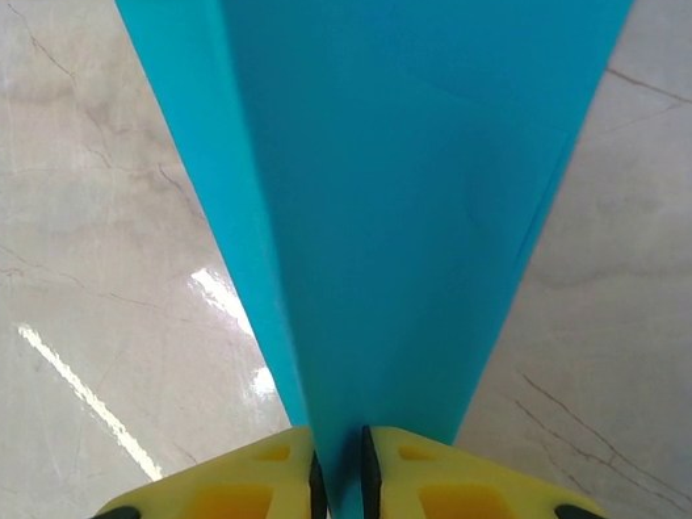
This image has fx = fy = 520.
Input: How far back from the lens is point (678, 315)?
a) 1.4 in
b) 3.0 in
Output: b
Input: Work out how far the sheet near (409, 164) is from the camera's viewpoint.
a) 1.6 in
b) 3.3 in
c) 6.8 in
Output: b
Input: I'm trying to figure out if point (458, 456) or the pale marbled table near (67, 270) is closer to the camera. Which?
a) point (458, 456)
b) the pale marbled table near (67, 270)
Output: a
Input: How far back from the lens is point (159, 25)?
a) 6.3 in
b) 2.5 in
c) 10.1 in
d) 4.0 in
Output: d
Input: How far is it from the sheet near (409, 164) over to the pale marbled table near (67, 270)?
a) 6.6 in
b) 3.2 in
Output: b
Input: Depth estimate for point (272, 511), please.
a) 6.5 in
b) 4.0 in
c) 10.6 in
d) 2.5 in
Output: d
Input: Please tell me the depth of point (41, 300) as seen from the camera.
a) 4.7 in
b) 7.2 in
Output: a
